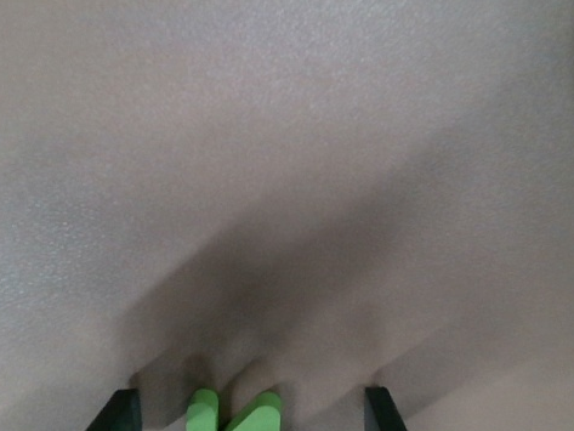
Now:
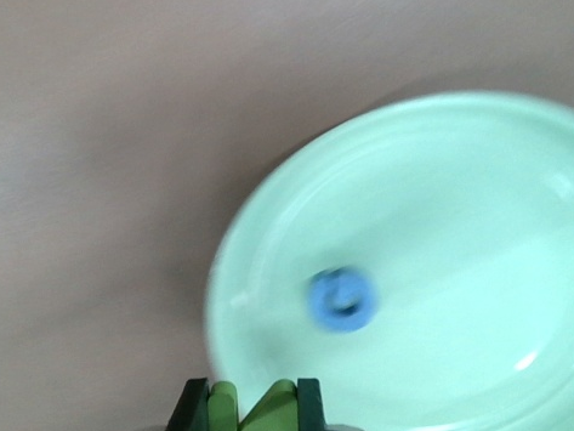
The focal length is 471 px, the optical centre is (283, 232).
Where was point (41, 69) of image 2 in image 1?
out of view
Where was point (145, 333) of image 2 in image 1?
[472, 135]
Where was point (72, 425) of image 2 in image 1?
[329, 365]
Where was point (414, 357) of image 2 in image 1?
out of view
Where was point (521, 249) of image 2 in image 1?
out of view
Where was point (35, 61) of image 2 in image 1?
out of view
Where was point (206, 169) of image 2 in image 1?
out of view
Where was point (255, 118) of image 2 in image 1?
out of view
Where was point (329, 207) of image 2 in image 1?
out of view
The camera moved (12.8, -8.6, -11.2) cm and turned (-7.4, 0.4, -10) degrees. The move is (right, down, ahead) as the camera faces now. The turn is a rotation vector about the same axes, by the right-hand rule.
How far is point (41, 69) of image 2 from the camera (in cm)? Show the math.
Match in image 1: out of view, so can't triangulate
Estimated depth: about 19.3 cm
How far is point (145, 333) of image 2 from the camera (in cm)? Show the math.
Match in image 1: (472, 135)
Lens distortion: small
With the camera's turn undone = (472, 135) rotated by (7.4, -0.4, 10) degrees = (494, 106)
Disparity in x = 494 - 145 = 349 px
Pixels from centre = 494 - 283 = 211 px
Depth = (focal length * move right - pixels from centre * move ahead) / disparity = (471 * 12.8 - 211 * (-11.2)) / 349 = (6028.8 - (-2363.2)) / 349 = 8392 / 349 = 24.0 cm
